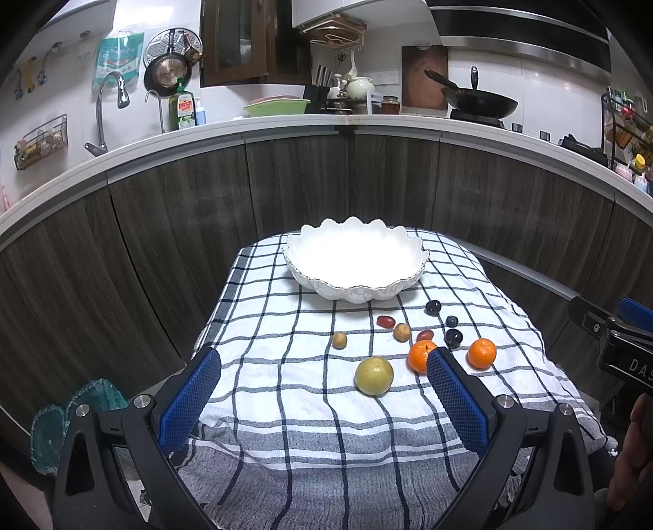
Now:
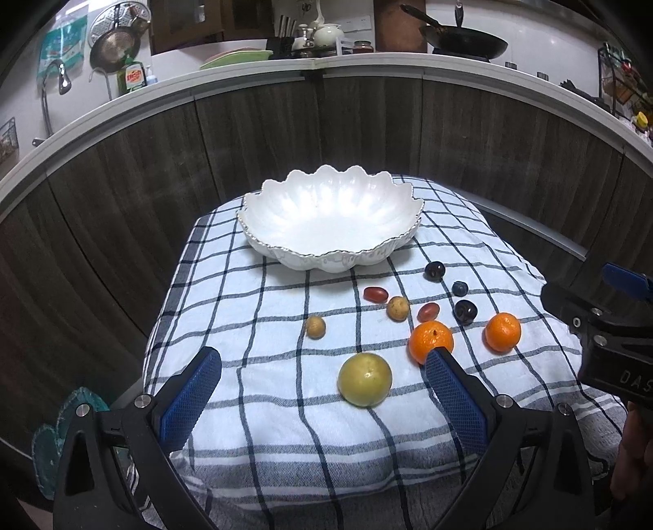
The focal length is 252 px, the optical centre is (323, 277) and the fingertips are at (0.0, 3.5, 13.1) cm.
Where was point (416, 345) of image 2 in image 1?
[413, 356]
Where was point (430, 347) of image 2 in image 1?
[424, 356]
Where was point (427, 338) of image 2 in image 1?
[421, 351]
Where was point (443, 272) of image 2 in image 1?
[440, 309]
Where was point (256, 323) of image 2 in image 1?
[293, 334]
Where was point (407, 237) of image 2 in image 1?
[413, 280]
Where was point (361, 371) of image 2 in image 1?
[372, 366]
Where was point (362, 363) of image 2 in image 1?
[373, 361]
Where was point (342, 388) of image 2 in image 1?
[357, 380]
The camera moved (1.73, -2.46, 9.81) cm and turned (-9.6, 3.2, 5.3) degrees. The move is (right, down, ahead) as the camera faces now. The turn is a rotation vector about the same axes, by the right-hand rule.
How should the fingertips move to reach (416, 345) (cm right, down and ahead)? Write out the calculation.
Match in image 1: (413, 356)
Lens distortion: too large to triangulate
Estimated depth ≈ 21.9 cm
Right of the camera ≈ 8.8 cm
Down from the camera ≈ 6.4 cm
Offset = (right, down, depth) - fingertips = (8.8, 6.4, 21.9) - (0.0, 3.5, 13.1) = (8.8, 2.9, 8.8) cm
If I closed now, would that point be between the fingertips? no
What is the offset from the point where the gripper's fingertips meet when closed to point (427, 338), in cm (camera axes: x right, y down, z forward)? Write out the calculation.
Match in image 1: (421, 351)
Lens distortion: small
Corrected for the turn = (421, 351) rotated by (9.6, -3.2, -5.3) degrees = (407, 298)
Parallax in y = 298 - 338 = -40 px
Pixels from centre = 298 - 277 = 21 px
Depth = (focal length * move down - pixels from centre * move ahead) / parallax = (252 * (-2.46) - 21 * 9.81) / (-40) = (-619.92 - 206.01) / (-40) = -825.93 / (-40) = 20.6 cm
Right of the camera ≈ 9.3 cm
Down from the camera ≈ 5.4 cm
Offset = (right, down, depth) - fingertips = (9.3, 5.4, 20.6) - (0.0, 3.5, 13.1) = (9.3, 1.9, 7.5) cm
If I closed now, would that point be between the fingertips? no
